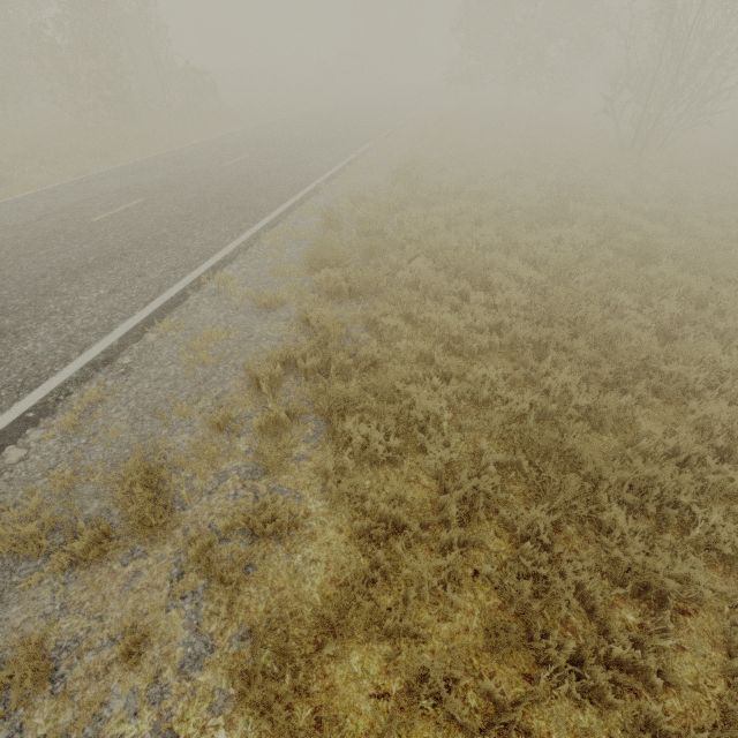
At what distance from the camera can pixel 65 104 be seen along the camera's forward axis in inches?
640

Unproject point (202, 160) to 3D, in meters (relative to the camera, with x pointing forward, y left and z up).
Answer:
(13.50, 6.10, 7.61)

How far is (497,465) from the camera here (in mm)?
4371

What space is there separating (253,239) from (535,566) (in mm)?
8394

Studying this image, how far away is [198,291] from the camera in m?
6.97

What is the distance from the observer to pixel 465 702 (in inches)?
112

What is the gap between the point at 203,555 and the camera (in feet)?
11.2

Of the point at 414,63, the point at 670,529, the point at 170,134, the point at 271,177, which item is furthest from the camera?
the point at 414,63

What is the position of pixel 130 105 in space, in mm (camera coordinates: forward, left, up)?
(18531, 11958, 13232)

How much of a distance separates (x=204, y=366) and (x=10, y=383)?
231 cm

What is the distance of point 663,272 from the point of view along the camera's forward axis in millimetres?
7449

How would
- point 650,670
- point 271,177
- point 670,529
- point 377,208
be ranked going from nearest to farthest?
point 650,670 → point 670,529 → point 377,208 → point 271,177

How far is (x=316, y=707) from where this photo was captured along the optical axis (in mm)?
2805

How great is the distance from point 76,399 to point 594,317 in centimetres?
777

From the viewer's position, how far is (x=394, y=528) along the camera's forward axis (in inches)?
152

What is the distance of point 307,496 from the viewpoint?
13.1 ft

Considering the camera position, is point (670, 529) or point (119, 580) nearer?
point (119, 580)

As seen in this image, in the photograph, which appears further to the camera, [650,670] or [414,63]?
[414,63]

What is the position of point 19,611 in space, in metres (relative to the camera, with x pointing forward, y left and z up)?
(3.04, 2.89, -2.00)

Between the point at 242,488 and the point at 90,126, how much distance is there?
20529mm

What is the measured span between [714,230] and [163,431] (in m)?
13.0

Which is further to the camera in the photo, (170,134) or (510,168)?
(170,134)

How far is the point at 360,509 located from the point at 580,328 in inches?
197
